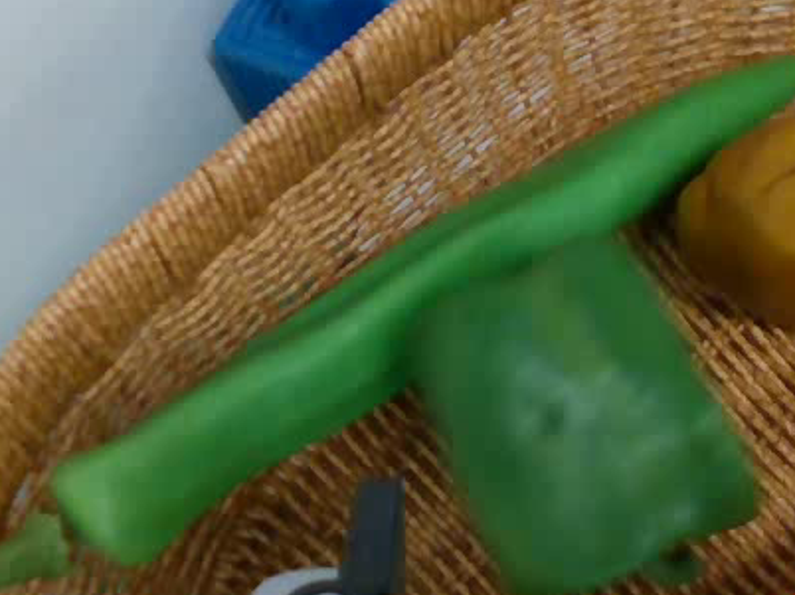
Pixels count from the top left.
Is the chunky green pepper seen at (598, 459) under 14 cm wide? Return JSON.
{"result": true}
in the photo, does the wicker basket seen at (594, 4) have to go down or up to get to the chunky green pepper seen at (598, 459)? Return JSON.
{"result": "down"}
